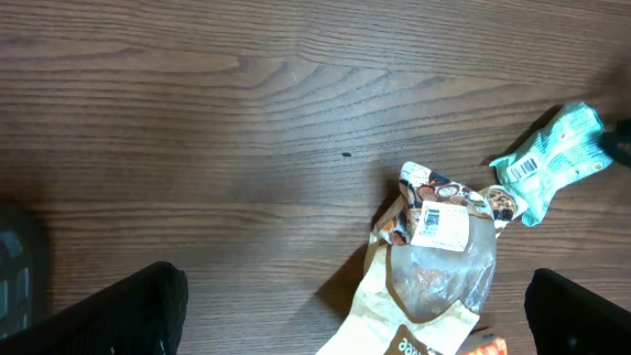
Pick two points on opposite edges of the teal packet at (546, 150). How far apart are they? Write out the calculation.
Real size ≈ 6.0 cm
Edge pixels: (533, 133), (571, 182)
Apparent size = √((571 − 533)² + (182 − 133)²) = 62 px
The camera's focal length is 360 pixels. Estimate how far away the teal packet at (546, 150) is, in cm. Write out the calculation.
Depth = focal length × real size / apparent size = 360 × 6.0 / 62 = 34.8 cm
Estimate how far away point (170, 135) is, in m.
0.289
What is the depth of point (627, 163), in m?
0.320
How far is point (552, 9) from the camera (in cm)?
36.3
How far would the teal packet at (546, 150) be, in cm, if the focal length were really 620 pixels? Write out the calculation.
Depth = focal length × real size / apparent size = 620 × 6.0 / 62 = 60.0 cm
